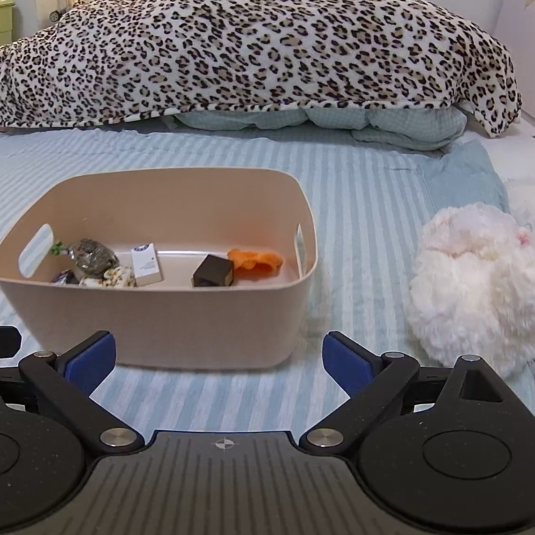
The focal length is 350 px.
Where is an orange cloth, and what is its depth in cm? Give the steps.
Pixel: (261, 262)
Endpoints: (231, 261), (282, 261)
Span in the image = 282 − 231 = 51 px
Physical span ≈ 6.1 cm
Depth = focal length × physical span ÷ span in the image = 350 × 6.1 ÷ 51 = 41.9 cm
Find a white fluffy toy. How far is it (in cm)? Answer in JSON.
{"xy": [482, 288], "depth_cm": 26.0}
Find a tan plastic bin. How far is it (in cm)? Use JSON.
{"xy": [193, 214], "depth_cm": 41.9}
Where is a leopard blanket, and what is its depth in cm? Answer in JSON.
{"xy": [237, 34], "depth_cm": 59.6}
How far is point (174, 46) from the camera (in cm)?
62.8
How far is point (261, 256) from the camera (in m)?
0.393
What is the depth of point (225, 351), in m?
0.281
